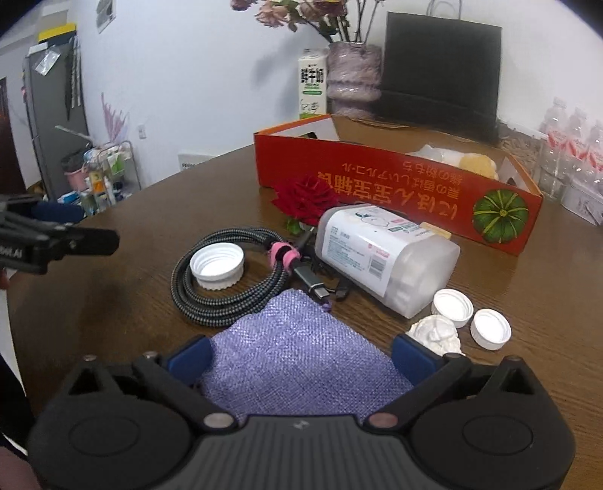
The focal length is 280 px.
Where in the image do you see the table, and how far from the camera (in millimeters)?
(528,294), 187 millimeters

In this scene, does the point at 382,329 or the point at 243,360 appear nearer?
the point at 243,360

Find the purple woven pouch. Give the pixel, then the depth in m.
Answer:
[297,357], 0.145 m

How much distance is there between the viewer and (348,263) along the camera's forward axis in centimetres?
17.7

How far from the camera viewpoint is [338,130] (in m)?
0.471

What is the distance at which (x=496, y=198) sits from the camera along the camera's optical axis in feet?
0.689

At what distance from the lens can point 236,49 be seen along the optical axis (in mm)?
722

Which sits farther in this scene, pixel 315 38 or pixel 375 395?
pixel 315 38

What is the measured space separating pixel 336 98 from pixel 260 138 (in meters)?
0.370

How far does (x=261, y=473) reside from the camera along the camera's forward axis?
0.132ft

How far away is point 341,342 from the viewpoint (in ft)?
0.506

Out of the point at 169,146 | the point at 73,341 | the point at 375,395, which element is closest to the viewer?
the point at 375,395

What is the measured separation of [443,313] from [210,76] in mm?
1122

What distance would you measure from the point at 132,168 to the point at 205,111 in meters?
0.888

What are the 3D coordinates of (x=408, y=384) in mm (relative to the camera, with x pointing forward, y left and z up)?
(132, -56, -59)

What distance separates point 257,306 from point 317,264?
0.186 ft

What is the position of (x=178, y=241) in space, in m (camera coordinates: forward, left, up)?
(0.256, 0.121, 0.030)

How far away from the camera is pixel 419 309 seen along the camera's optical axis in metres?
0.164

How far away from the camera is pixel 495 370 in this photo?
0.238 ft
